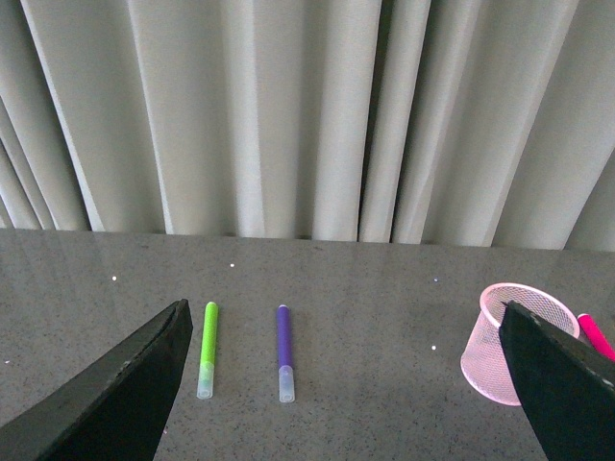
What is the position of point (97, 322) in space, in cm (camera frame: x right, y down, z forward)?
(-26.2, 10.7, 47.4)

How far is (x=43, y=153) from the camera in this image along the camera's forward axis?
1.858 ft

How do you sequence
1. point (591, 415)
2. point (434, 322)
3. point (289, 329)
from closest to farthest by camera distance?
1. point (591, 415)
2. point (289, 329)
3. point (434, 322)

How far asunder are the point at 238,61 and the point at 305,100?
0.107m

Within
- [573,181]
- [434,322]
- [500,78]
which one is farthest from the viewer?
[573,181]

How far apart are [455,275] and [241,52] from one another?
1.485 ft

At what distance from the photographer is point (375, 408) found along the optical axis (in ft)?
1.285

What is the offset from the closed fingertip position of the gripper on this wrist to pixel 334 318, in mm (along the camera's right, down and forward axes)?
(27, 86, 401)

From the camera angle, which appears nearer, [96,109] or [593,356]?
[593,356]

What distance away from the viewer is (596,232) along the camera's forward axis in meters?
0.690

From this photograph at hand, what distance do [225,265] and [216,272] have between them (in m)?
0.021

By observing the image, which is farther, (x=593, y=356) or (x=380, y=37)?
(x=380, y=37)

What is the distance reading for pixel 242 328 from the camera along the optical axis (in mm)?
478

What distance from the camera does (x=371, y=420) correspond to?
1.246 feet

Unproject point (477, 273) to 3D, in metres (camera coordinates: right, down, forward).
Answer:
(0.270, 0.059, 0.607)

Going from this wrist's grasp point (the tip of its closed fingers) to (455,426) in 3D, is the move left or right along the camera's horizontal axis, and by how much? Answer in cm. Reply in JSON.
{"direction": "right", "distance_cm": 13.8}

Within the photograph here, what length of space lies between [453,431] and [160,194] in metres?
0.524

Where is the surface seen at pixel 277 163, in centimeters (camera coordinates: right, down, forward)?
(-4.7, -11.2, 59.4)

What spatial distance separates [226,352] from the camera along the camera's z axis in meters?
0.443

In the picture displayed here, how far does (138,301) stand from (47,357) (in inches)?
4.68

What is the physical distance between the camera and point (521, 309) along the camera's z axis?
95 millimetres

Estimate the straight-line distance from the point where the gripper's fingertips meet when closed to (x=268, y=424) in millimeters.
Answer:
317

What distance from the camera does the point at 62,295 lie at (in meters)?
0.516

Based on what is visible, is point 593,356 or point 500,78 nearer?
point 593,356

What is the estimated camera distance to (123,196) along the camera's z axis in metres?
0.642

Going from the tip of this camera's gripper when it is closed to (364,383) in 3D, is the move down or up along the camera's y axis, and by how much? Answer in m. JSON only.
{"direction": "down", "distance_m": 0.140}

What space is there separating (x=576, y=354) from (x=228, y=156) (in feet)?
1.962
